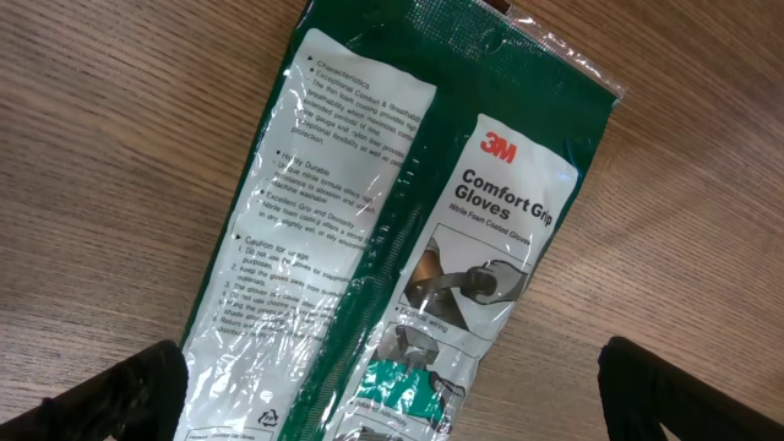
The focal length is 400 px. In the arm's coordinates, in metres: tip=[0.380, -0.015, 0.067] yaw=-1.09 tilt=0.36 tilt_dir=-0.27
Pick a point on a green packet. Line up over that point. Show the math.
Green packet: pixel (439, 108)
Going straight down, the gripper lands at: (348, 274)
Gap right in the image ≈ 0.035 m
Gap up in the image ≈ 0.065 m
Image right, in the arm's axes = (cos(yaw), sin(yaw)) = (cos(-1.09), sin(-1.09)) = (0.462, -0.887)
Image up, in the arm's axes = (-sin(yaw), cos(yaw)) = (0.887, 0.462)
Move = gap right × image right + gap up × image up = 0.035 × (0.462, -0.887) + 0.065 × (0.887, 0.462) = (0.074, -0.001) m
Goal = tip + move = (0.380, -0.015) + (0.074, -0.001) = (0.454, -0.016) m
Length of the move = √(0.074² + (-0.001)²) = 0.074 m
Lined up before moving (within 0.02 m)? 0.074 ≥ 0.02, so no
